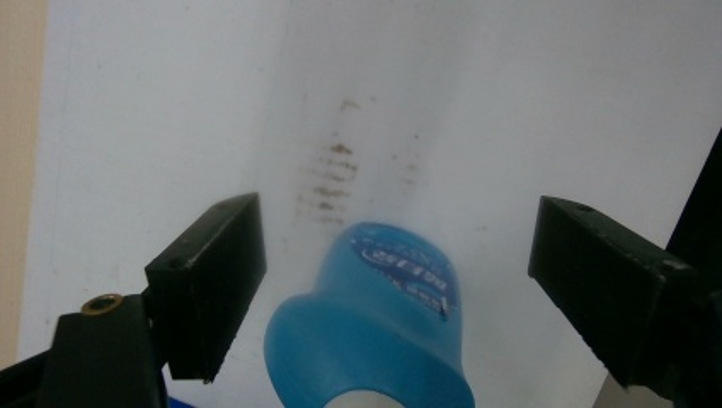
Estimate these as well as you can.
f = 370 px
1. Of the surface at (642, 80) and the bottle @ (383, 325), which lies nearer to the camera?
bottle @ (383, 325)
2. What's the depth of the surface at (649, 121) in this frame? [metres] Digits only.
0.242
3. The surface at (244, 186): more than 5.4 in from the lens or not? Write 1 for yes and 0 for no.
1
